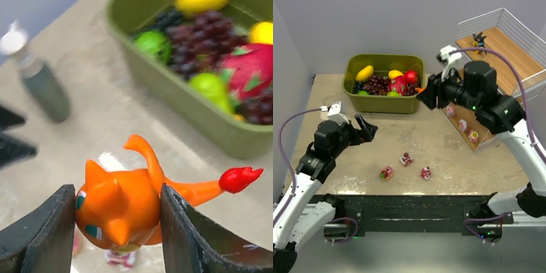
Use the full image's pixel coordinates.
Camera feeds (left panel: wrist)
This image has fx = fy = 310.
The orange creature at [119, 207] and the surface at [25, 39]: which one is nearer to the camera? The orange creature at [119, 207].
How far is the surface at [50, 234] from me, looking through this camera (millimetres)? ~88 millimetres.
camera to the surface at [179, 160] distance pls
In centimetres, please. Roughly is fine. ~58 centimetres.
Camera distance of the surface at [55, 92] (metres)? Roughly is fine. ~0.58 metres.
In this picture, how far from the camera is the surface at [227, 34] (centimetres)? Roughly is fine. ~59 centimetres.
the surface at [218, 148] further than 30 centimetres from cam Yes.
